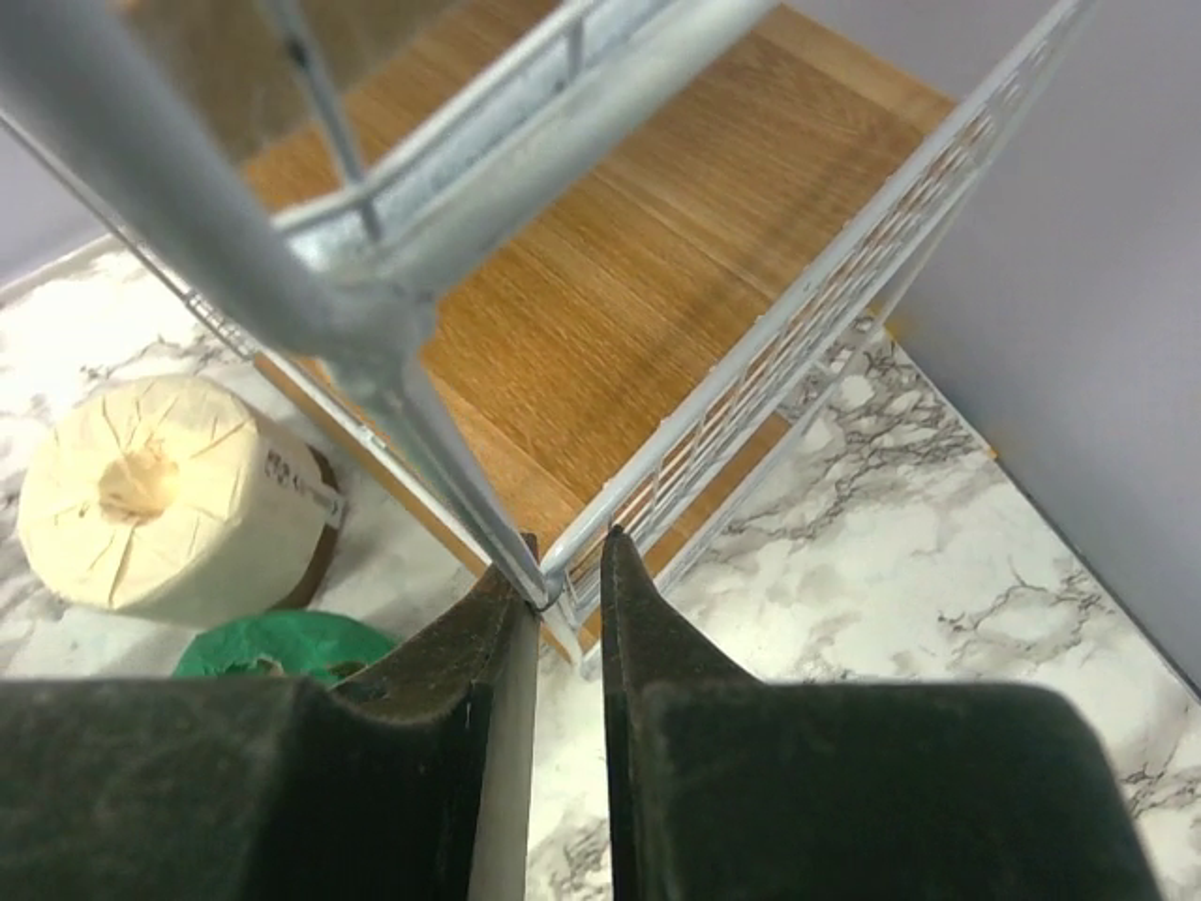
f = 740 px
I'd like to know the width of the white roll. I need it in centimeters. A rough figure will do.
13 cm.

Along the viewing direction, how far away is the white roll in centimeters? A rough figure will do.
33 cm.

